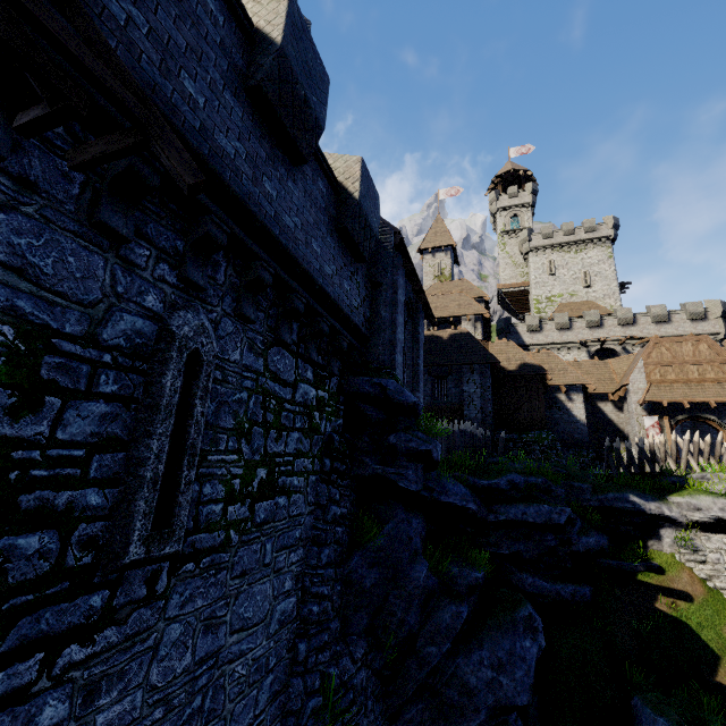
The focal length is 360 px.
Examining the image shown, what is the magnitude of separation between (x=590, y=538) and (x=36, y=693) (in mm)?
15440

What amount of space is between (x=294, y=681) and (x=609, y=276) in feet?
178

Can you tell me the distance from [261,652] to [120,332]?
16.1ft

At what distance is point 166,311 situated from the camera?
158 inches

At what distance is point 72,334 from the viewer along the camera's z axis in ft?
10.2

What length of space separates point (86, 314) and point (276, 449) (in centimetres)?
339

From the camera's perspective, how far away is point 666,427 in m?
22.4

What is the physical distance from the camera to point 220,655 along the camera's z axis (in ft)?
14.9

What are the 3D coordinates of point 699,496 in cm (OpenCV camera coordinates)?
(1420, 563, 1533)

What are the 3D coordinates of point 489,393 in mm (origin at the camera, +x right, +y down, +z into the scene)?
(7579, 1801, 21750)

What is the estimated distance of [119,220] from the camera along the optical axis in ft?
11.2

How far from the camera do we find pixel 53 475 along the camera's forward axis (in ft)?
9.63

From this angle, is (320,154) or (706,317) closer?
(320,154)

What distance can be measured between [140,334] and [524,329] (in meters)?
44.2

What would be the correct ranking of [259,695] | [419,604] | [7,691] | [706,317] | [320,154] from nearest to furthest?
[7,691]
[259,695]
[320,154]
[419,604]
[706,317]

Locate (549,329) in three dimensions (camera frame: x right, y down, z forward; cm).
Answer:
(2129, -382, 4141)

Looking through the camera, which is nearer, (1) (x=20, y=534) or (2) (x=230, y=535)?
(1) (x=20, y=534)

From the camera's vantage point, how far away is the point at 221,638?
457 cm

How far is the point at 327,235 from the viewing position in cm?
720

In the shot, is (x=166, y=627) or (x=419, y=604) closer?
(x=166, y=627)

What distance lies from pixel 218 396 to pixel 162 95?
3297 millimetres

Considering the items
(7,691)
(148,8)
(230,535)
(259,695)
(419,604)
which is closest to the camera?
(7,691)

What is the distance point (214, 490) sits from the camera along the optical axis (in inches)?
180
